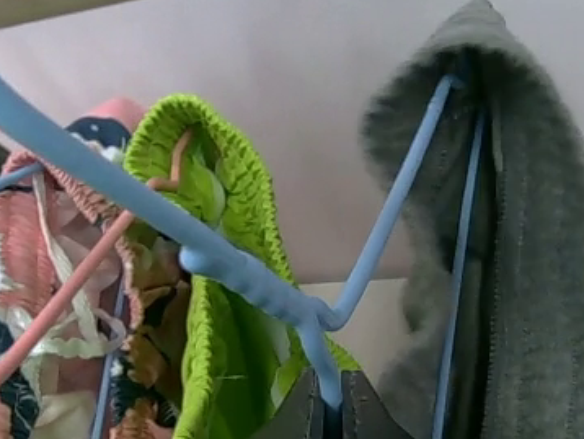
Question: What's the range from the camera to the point at 147,62? Use a full sentence.
Answer: As far as I can tell, the point at 147,62 is 50.4 cm from the camera.

Question: Report the depth value at the point at 315,95. Use a full sentence.
Answer: The distance from the camera to the point at 315,95 is 50.6 cm.

Question: From the camera's point of view, is the point at 557,12 or the point at 296,66 farther away? Use a full sentence.
Answer: Of the point at 296,66 and the point at 557,12, the one farther from the camera is the point at 296,66.

Question: what depth is the point at 35,97 at
Use a full sentence.
Answer: Relative to the camera, the point at 35,97 sits at a depth of 55.9 cm.

Question: What is the distance between the camera and the point at 149,25? Use a full sentence.
Answer: The distance from the camera to the point at 149,25 is 47.6 cm.

Question: depth from camera for the point at 284,62
Use a full sentence.
Answer: Looking through the camera, the point at 284,62 is about 48.4 cm away.

Question: Using depth, how far is the point at 147,62 from the point at 149,25? Use a full sentence.
Answer: The point at 147,62 and the point at 149,25 are 3.6 cm apart.

